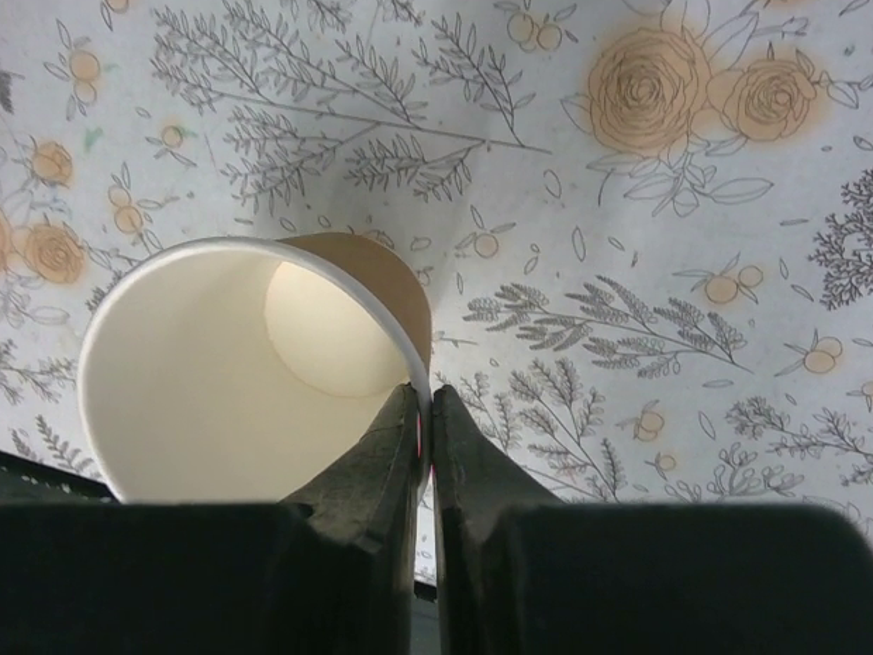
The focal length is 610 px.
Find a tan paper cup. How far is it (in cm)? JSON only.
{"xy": [255, 341], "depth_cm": 20.4}
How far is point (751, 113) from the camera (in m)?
0.206
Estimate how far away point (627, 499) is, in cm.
26.2
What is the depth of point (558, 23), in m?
0.207
